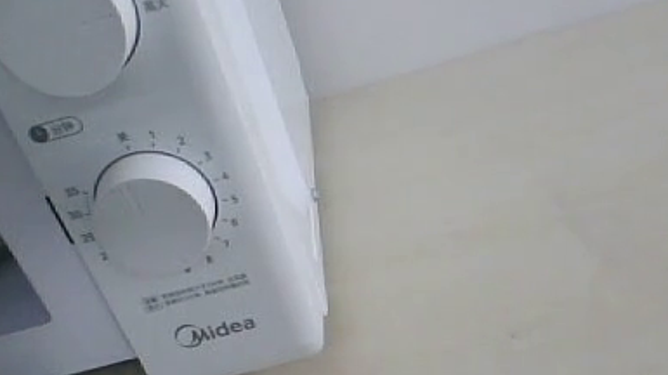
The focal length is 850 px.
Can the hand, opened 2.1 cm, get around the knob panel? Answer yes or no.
no

